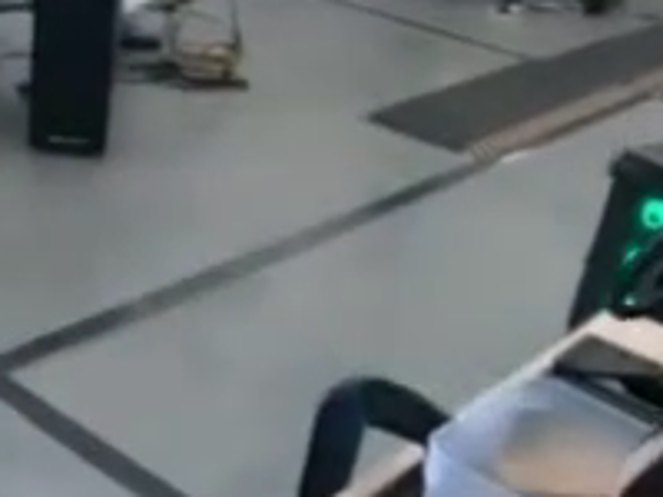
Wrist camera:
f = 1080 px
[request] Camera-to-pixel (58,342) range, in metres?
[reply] 2.28 m
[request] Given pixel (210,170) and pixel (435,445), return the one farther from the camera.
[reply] pixel (210,170)
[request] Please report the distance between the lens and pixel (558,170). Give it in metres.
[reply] 3.76 m
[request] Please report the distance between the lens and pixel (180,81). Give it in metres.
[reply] 4.06 m
